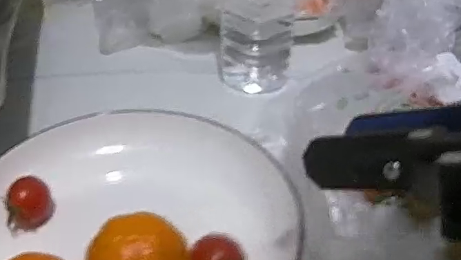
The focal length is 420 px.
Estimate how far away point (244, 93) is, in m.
0.356
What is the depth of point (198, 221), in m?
0.232
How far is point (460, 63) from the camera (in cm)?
32.3
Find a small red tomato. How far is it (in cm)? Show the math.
Location: (30, 200)
Endpoints: (24, 176), (34, 229)
Apparent span = sqrt((34 - 24)^2 + (229 - 176)^2) = 54 px
Real span ≈ 2.9 cm
Distance from the camera = focal length * real span / apparent span = 420 * 2.9 / 54 = 22.6 cm
